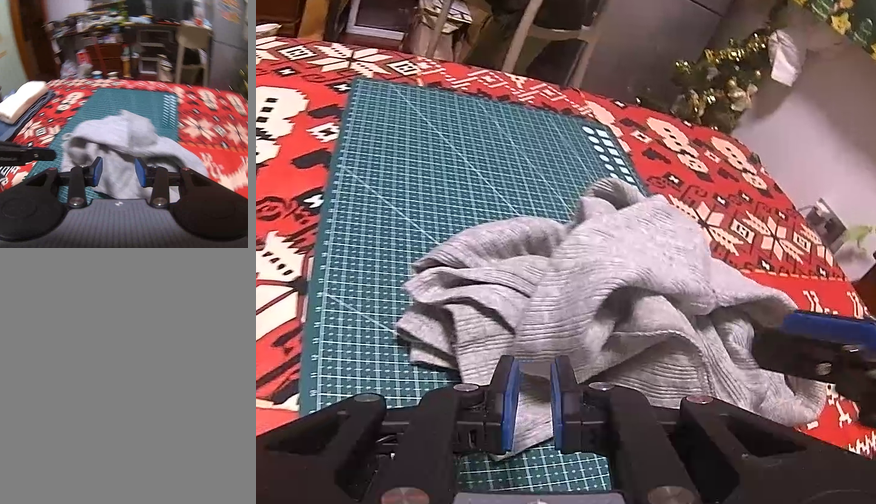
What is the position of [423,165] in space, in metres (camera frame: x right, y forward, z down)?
(-0.113, 0.341, -0.069)

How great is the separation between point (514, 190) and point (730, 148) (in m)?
0.46

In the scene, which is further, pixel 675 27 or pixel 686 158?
pixel 675 27

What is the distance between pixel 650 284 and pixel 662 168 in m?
0.34

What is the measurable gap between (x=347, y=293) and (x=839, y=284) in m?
0.56

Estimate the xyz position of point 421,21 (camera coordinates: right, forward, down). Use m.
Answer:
(-0.541, 1.503, -0.888)

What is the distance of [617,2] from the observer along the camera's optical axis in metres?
1.50

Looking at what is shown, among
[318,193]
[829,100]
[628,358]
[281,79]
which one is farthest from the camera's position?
[829,100]

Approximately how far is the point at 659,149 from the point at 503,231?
35.4 cm

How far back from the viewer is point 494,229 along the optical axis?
259mm

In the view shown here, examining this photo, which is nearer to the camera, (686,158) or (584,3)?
(686,158)

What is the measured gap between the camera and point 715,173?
0.58 meters

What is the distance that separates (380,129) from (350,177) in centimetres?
7.5

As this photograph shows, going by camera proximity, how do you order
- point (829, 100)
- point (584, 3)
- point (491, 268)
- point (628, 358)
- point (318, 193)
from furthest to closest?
point (829, 100) > point (584, 3) > point (318, 193) > point (491, 268) > point (628, 358)

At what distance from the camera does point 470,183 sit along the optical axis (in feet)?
1.14

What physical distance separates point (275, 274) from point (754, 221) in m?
0.50

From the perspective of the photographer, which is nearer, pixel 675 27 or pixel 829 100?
pixel 829 100

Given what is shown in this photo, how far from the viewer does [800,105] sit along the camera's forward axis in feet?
4.50

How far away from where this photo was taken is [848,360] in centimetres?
15.6

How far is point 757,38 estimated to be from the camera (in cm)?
141.6

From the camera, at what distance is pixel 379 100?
1.261ft

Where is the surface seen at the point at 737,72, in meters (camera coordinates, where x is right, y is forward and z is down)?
(0.637, 1.492, -0.663)

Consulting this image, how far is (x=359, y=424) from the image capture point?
0.08 meters
